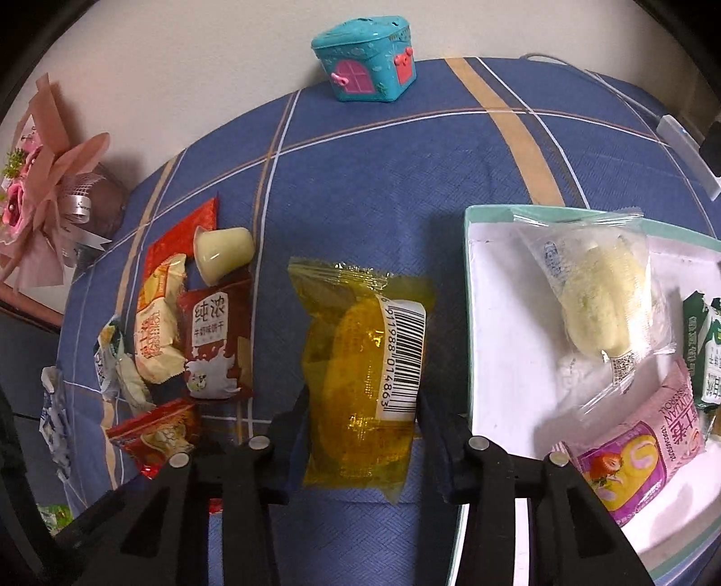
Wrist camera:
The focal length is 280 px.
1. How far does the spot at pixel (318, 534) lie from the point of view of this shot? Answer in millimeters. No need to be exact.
121
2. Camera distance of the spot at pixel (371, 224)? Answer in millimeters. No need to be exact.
166
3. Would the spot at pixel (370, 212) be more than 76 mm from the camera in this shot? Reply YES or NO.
YES.
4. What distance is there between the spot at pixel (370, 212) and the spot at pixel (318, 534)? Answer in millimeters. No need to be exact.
198
